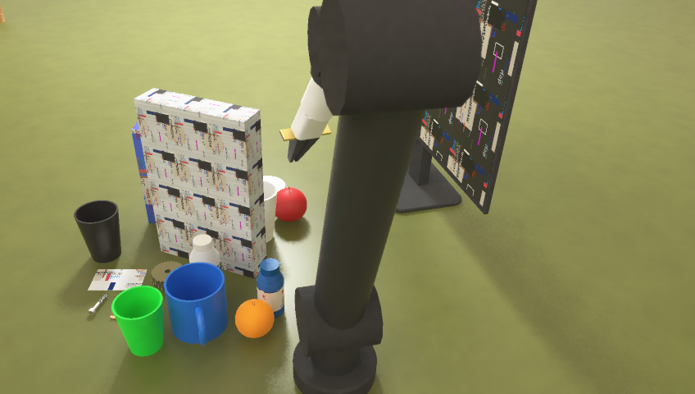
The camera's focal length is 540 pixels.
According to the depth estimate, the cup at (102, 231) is 93 centimeters from the camera.
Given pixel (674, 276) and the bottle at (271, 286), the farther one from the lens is pixel (674, 276).
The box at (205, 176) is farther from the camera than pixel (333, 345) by 18 centimeters.
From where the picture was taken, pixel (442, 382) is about 79 centimeters away.
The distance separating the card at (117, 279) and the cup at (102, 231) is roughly 9 centimeters.
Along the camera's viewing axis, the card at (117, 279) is 94 centimeters out.
